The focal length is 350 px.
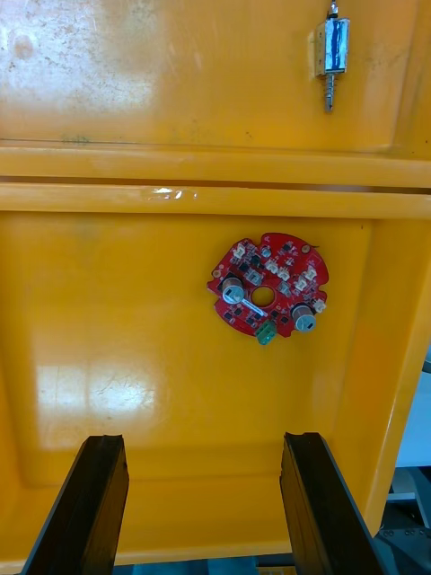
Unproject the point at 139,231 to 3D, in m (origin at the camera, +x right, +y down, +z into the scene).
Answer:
(-0.050, -0.035, 0.264)

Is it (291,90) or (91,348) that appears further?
(91,348)

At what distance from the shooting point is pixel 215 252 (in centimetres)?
27.5

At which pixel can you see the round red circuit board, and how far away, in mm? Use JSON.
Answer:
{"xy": [268, 289], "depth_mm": 290}

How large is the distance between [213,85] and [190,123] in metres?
0.028

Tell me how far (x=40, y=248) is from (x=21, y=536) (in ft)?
0.816

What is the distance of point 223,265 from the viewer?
0.270 meters

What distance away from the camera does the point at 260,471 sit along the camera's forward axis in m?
0.357

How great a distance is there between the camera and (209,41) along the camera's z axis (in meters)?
0.228

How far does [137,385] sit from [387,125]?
287mm

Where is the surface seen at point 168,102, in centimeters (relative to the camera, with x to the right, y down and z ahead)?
(-2.6, -11.9, 23.7)

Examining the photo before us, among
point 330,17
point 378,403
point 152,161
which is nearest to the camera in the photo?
point 152,161

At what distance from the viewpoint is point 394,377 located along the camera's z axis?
25.7cm

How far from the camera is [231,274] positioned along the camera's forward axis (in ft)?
0.892

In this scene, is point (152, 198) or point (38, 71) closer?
point (152, 198)

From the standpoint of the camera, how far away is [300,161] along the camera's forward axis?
0.640ft

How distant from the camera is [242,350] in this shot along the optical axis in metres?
0.308

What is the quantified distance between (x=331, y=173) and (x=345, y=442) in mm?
255
